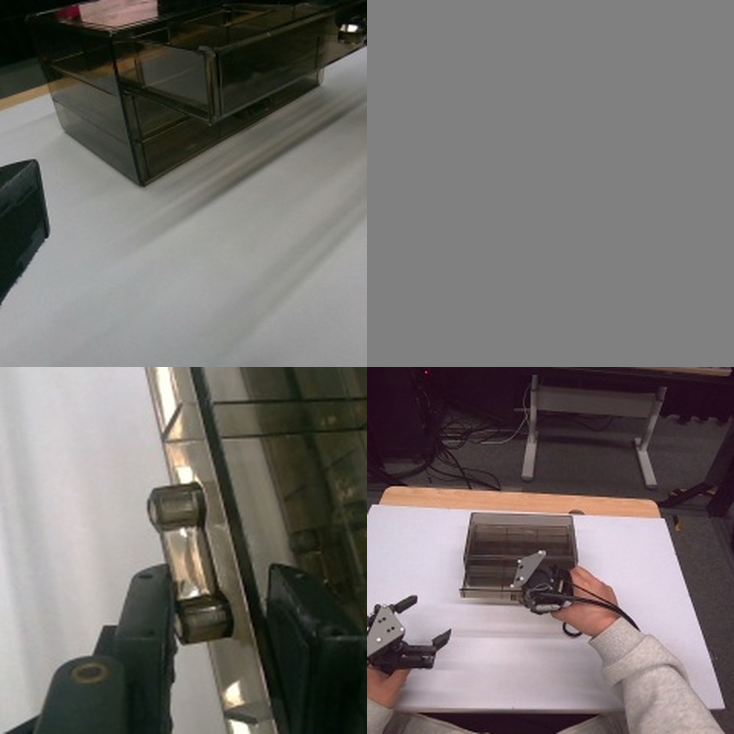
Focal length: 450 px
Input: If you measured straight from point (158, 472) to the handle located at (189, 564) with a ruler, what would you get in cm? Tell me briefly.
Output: Around 10.4 cm.
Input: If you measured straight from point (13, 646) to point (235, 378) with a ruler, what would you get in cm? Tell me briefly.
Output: Around 16.1 cm.
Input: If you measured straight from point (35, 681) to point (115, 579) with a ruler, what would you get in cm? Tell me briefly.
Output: Around 5.0 cm.
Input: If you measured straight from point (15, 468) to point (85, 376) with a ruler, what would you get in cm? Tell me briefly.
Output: Around 5.4 cm.
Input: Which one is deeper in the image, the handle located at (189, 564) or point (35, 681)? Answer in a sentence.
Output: Point (35, 681) is deeper.
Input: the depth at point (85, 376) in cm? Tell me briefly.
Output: Looks like 20.1 cm.
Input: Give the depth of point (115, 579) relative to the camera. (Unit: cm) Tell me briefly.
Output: Around 18.3 cm.
